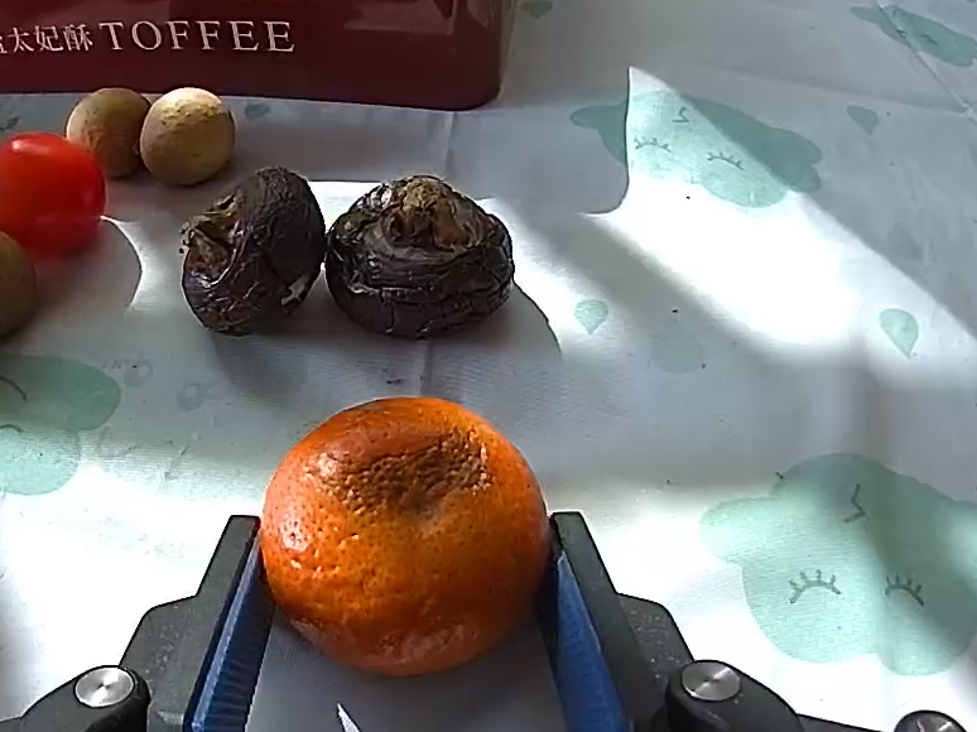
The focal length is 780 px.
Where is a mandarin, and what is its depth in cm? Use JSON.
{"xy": [403, 521], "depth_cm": 9.9}
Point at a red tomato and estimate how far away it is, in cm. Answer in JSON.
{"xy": [44, 186], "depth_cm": 16.2}
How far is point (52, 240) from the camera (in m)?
0.166
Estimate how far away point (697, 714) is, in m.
0.069
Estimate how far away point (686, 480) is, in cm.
13.5
